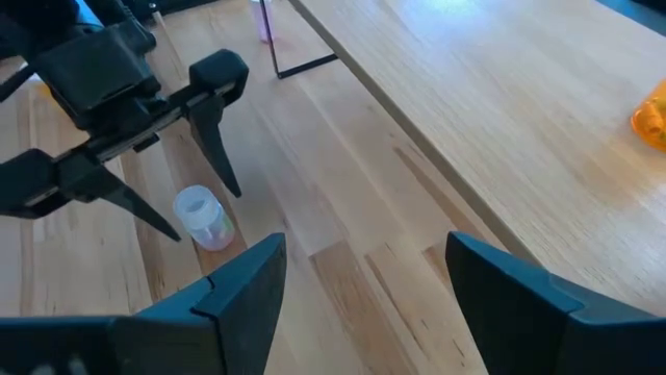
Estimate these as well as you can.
In camera coordinates, the spot at (339,91) has a depth of 42.1 centimeters.
Measured point to point, the spot at (396,127) and the spot at (553,66) are 18.6 centimeters apart.
The z-distance from the camera to the spot at (253,95) is 41.9 centimeters.
From the lens, the spot at (95,243) is about 31.0 centimeters away.
Subtracting the depth of the spot at (553,66) from that of the spot at (396,127) gives 17.1 centimeters.
The z-distance from the camera to the spot at (154,288) is 28.7 centimeters.
